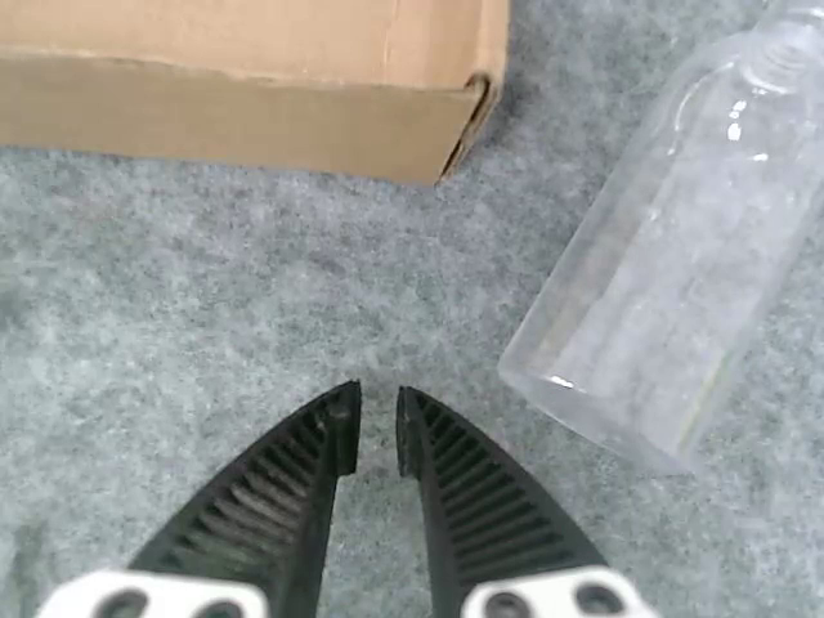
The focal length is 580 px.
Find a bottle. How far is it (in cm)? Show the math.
Position in the image: (627, 346)
Edge pixels: (613, 174), (791, 261)
Size in pixels = √((791 − 613)² + (261 − 174)²) = 198 px
True size ≈ 5.2 cm
Depth = focal length × true size ÷ size in pixels = 580 × 5.2 ÷ 198 = 15.2 cm
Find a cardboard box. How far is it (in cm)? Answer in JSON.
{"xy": [339, 97], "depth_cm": 10.8}
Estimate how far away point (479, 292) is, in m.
0.145
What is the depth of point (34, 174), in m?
0.140
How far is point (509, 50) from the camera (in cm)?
15.1
